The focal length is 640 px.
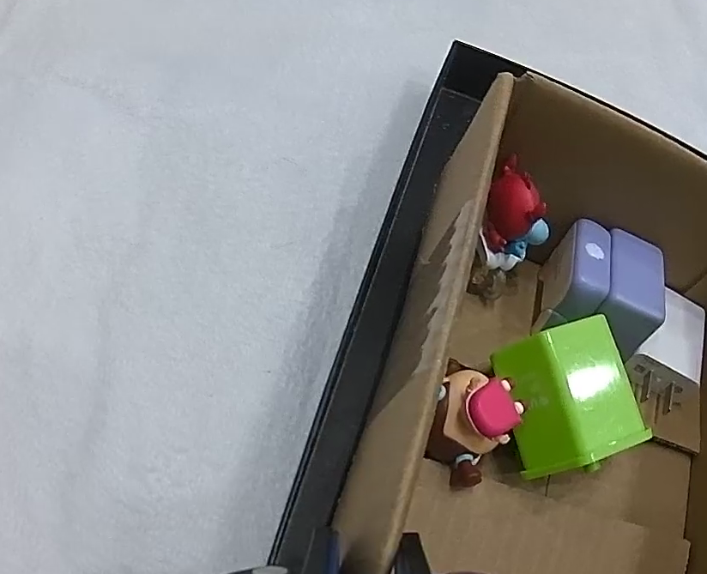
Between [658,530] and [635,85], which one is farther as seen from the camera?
[635,85]

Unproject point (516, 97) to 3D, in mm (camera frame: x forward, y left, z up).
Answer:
(227, -59, 71)

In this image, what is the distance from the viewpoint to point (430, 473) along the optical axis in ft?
0.744

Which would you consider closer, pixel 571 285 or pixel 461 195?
pixel 461 195

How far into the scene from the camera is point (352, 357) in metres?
0.254

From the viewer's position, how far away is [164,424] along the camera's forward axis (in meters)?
0.235

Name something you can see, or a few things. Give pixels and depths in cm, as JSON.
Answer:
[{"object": "white cloth", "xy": [33, 166], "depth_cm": 28.4}, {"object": "green block", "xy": [583, 398], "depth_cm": 20.7}, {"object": "purple container", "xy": [617, 269], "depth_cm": 24.3}]

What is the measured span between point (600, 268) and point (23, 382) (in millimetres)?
233

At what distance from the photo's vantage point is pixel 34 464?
0.712ft

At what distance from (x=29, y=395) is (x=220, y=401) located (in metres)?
0.078

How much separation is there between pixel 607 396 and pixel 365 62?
23.7 cm

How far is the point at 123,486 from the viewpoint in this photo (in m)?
0.220

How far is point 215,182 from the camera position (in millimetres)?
295

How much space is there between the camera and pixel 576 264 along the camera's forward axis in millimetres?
243

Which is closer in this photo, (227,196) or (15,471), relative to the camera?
(15,471)

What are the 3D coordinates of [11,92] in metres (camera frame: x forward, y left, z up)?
(0.306, 0.184, 0.113)

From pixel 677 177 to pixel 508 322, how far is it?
94 mm

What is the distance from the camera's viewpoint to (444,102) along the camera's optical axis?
1.130 ft
